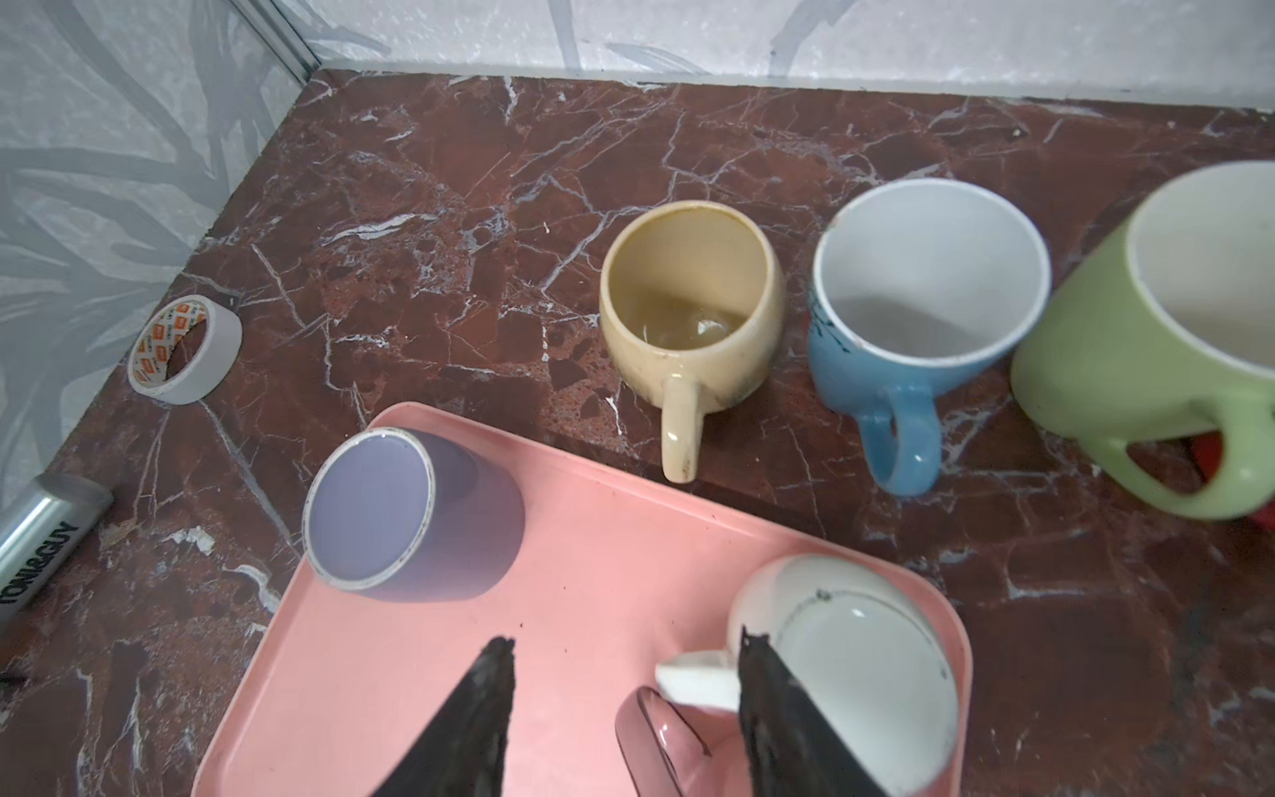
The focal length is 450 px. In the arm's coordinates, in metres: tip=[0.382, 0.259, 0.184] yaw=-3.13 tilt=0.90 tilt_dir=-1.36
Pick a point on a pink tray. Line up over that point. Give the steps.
Pink tray: pixel (635, 562)
Where the gripper would land: (692, 626)
Offset right in the image ≈ -0.032 m
Offset up in the image ≈ 0.032 m
Image right, in the arm's axes = (cos(yaw), sin(yaw)) = (cos(-3.13), sin(-3.13)) = (-1.000, -0.012)
Image up, in the arm's axes = (-sin(yaw), cos(yaw)) = (0.012, -1.000)
Move = offset right × image right + offset up × image up = -0.032 × (-1.000, -0.012) + 0.032 × (0.012, -1.000) = (0.032, -0.032) m
New position = tip + move = (0.382, 0.259) + (0.032, -0.032) = (0.414, 0.227) m
Distance to move = √(0.032² + (-0.032)²) = 0.045 m
Already lined up (within 0.02 m)? 0.045 ≥ 0.02, so no
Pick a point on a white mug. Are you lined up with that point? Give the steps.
White mug: pixel (852, 637)
Where the gripper would land: (692, 626)
Offset right in the image ≈ 0.060 m
Offset up in the image ≈ 0.000 m
Image right, in the arm's axes = (cos(yaw), sin(yaw)) = (cos(-3.13), sin(-3.13)) = (-1.000, -0.012)
Image up, in the arm's axes = (-sin(yaw), cos(yaw)) = (0.012, -1.000)
Move = offset right × image right + offset up × image up = 0.060 × (-1.000, -0.012) + 0.000 × (0.012, -1.000) = (-0.060, -0.001) m
New position = tip + move = (0.382, 0.259) + (-0.060, -0.001) = (0.322, 0.258) m
Distance to move = √((-0.060)² + (-0.001)²) = 0.060 m
Lined up (within 0.02 m)? 0.060 ≥ 0.02, so no
